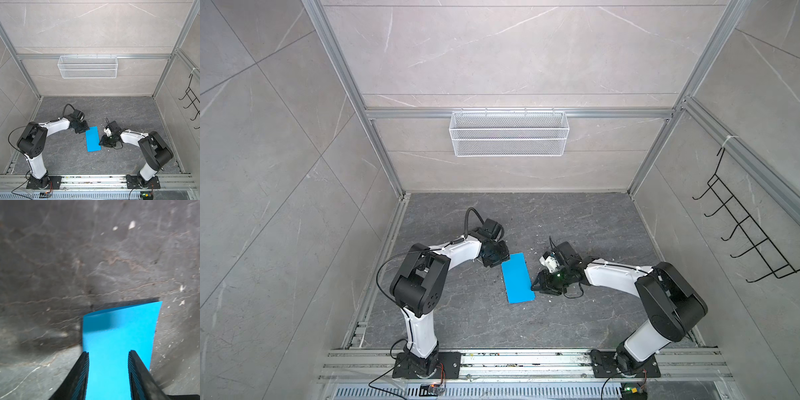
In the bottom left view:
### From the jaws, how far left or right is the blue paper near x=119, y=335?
right by 0.012 m

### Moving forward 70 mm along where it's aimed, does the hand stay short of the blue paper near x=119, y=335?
no

